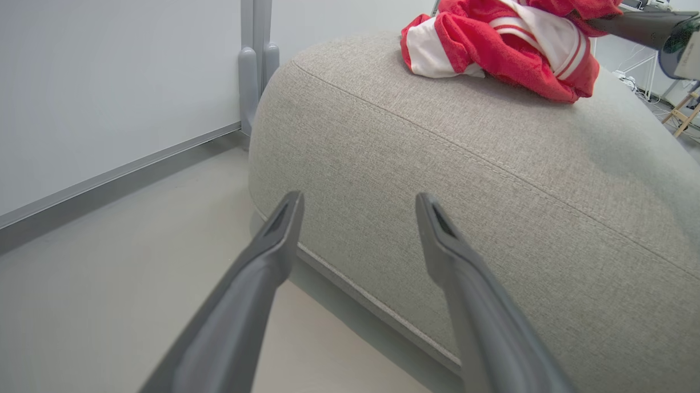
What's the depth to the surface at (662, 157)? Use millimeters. 258 mm from the camera.
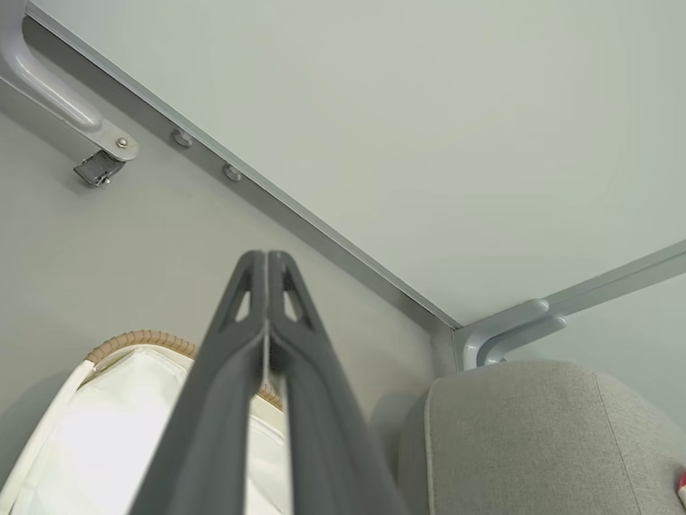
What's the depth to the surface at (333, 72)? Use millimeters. 569 mm from the camera.
